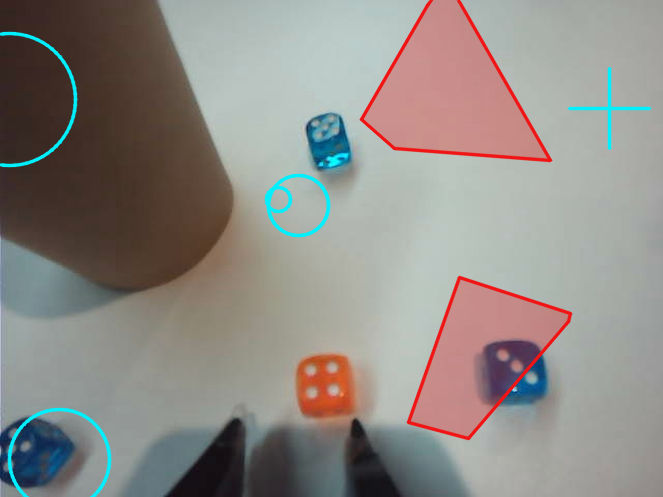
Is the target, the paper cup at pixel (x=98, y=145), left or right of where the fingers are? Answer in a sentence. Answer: The answer is left.
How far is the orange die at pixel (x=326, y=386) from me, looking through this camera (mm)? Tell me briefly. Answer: Roughly 102 millimetres.
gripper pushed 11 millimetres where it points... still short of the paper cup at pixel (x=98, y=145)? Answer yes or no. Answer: Yes
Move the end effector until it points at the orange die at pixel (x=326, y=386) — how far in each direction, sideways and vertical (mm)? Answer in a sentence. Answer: The offset is 6 millimetres right and 4 millimetres up.
